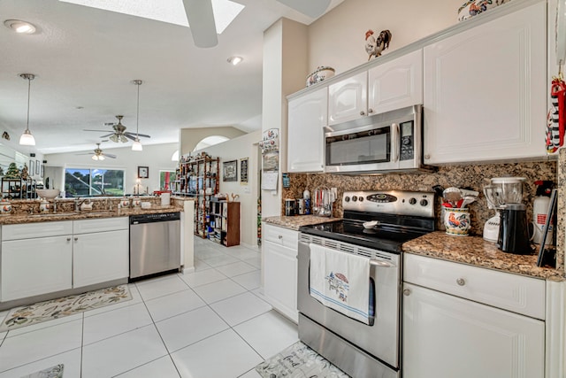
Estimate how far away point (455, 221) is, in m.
1.552
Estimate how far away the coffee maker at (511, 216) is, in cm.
117.6
